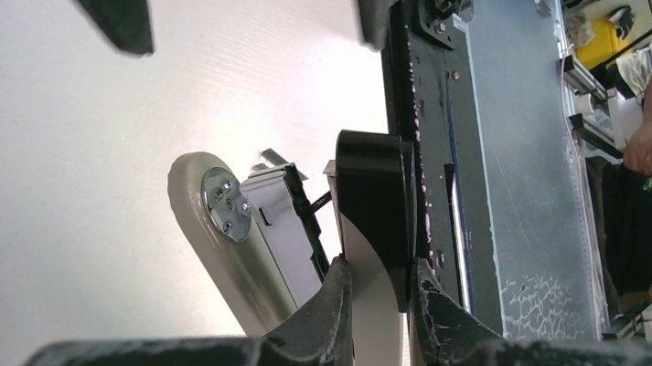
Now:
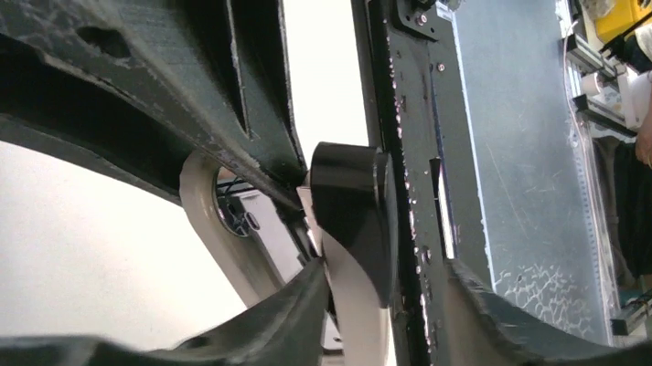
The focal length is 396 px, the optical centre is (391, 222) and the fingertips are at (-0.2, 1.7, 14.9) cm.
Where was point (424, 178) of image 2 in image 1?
[439, 182]
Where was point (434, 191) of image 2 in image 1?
[448, 195]
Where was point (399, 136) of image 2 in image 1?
[417, 139]
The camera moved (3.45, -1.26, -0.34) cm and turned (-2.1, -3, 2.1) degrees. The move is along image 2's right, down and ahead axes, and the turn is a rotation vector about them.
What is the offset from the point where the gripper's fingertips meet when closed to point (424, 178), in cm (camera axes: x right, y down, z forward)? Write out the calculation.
Match in image 1: (439, 182)
Lens distortion: small
Corrected for the turn = (439, 182) rotated by (2.1, 3, -2.1) degrees = (459, 165)
Parallax in x = 459 - 424 = 35 px
Pixels from centre = 459 - 391 = 68 px
Depth = (focal length * move right - pixels from centre * move ahead) / parallax = (396 * 3.45 - 68 * (-0.34)) / 35 = (1366.2 - (-23.12)) / 35 = 1389.32 / 35 = 39.7 cm
Right of the camera = (x - centre x) * depth / focal length = (424 - 391) * 39.7 / 396 = 3.3 cm
Down from the camera = (y - centre y) * depth / focal length = (178 - 222) * 39.7 / 396 = -4.4 cm
From the fingertips = (right, down, depth) - fingertips = (3.3, -4.4, 39.7) - (-0.2, 1.7, 14.9) = (3.5, -6.1, 24.8) cm
Would closing now pinch that exact spot? no
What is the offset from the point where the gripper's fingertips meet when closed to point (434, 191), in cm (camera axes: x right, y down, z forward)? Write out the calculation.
Match in image 1: (448, 195)
Lens distortion: small
Corrected for the turn = (448, 195) rotated by (2.1, 3, -2.1) degrees = (468, 178)
Parallax in x = 468 - 434 = 34 px
Pixels from centre = 468 - 391 = 77 px
Depth = (focal length * move right - pixels from centre * move ahead) / parallax = (396 * 3.45 - 77 * (-0.34)) / 34 = (1366.2 - (-26.18)) / 34 = 1392.38 / 34 = 41.0 cm
Right of the camera = (x - centre x) * depth / focal length = (434 - 391) * 41.0 / 396 = 4.5 cm
Down from the camera = (y - centre y) * depth / focal length = (191 - 222) * 41.0 / 396 = -3.2 cm
From the fingertips = (right, down, depth) - fingertips = (4.5, -3.2, 41.0) - (-0.2, 1.7, 14.9) = (4.7, -4.9, 26.1) cm
Would closing now pinch that exact spot? no
